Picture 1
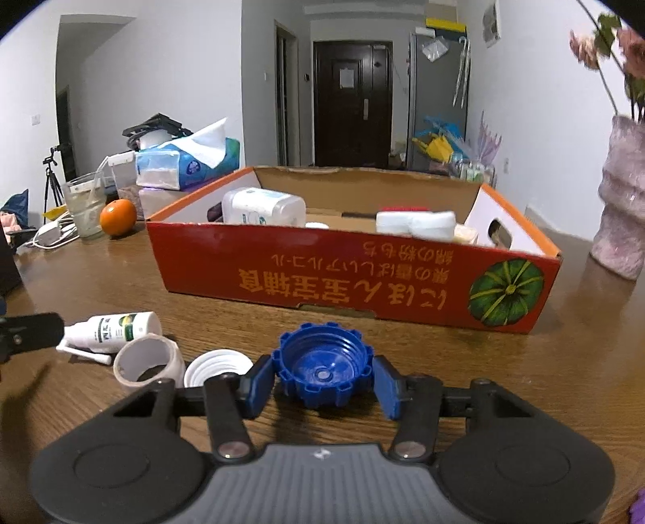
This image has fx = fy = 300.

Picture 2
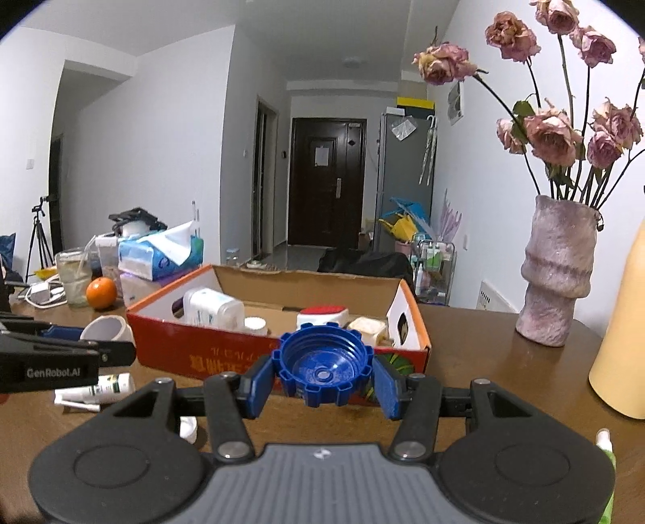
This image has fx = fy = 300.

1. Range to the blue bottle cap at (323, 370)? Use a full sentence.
The photo places the blue bottle cap at (323, 370) at a depth of 15cm.
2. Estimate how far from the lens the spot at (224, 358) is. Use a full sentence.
The spot at (224, 358) sits 28cm from the camera.
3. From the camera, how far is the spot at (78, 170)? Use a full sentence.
From the lens, the spot at (78, 170) is about 261cm away.
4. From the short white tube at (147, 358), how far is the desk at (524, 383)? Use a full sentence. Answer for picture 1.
The estimated distance from the desk at (524, 383) to the short white tube at (147, 358) is 25cm.
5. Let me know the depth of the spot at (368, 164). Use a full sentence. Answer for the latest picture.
The depth of the spot at (368, 164) is 427cm.
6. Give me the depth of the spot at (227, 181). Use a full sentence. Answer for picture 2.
The spot at (227, 181) lies at roughly 267cm from the camera.
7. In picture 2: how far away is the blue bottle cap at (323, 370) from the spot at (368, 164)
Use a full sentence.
The real-world distance between the spot at (368, 164) and the blue bottle cap at (323, 370) is approximately 462cm.
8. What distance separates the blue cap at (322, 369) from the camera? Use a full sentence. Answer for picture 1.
The camera sees the blue cap at (322, 369) at a depth of 15cm.
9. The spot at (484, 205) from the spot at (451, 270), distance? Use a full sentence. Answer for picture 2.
As the crow flies, the spot at (484, 205) to the spot at (451, 270) is 58cm.
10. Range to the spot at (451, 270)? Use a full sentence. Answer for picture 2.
From where the picture was taken, the spot at (451, 270) is about 185cm away.
